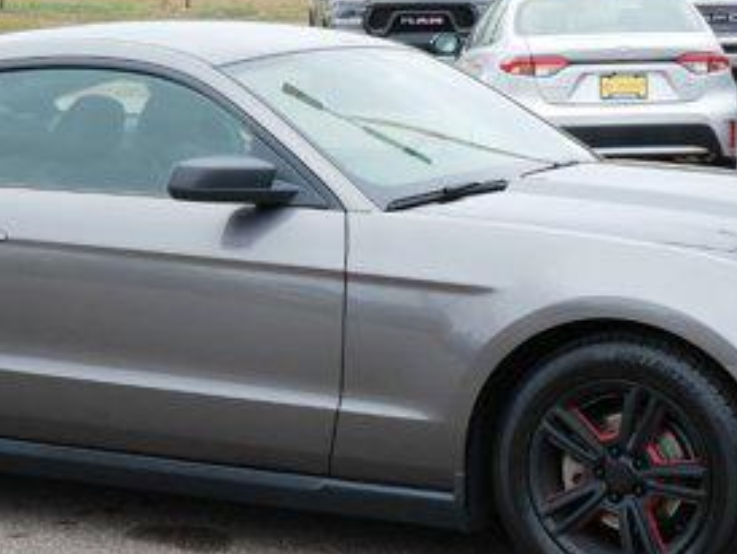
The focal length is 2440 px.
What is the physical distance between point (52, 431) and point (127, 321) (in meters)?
0.44

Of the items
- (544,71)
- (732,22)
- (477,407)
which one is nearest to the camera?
(477,407)

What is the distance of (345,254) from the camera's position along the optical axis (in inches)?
255

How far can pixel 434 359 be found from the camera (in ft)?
20.8

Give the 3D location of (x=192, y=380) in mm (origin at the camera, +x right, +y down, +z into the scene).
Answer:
(-485, 285, 6689)

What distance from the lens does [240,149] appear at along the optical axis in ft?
22.3

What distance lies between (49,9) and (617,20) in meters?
26.3

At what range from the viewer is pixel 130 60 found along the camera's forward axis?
7.07 meters

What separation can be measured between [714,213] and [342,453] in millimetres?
1183

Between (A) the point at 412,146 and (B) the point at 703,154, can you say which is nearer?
(A) the point at 412,146

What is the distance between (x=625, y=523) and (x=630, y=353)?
1.42ft

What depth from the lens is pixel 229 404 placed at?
21.7 ft

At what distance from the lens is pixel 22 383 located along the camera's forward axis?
697cm

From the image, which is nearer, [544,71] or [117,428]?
[117,428]

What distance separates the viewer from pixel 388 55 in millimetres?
7752

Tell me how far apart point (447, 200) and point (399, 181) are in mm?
151

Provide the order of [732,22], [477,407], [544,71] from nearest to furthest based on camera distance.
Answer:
[477,407] → [544,71] → [732,22]

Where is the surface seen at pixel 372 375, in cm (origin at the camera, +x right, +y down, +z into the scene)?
(1, 26, 643)

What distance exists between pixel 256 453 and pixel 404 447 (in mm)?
456

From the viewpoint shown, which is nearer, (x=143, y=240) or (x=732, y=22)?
(x=143, y=240)

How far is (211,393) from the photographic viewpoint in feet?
21.8

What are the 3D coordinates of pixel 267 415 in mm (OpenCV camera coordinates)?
(-272, 374, 6565)

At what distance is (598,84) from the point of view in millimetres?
15673
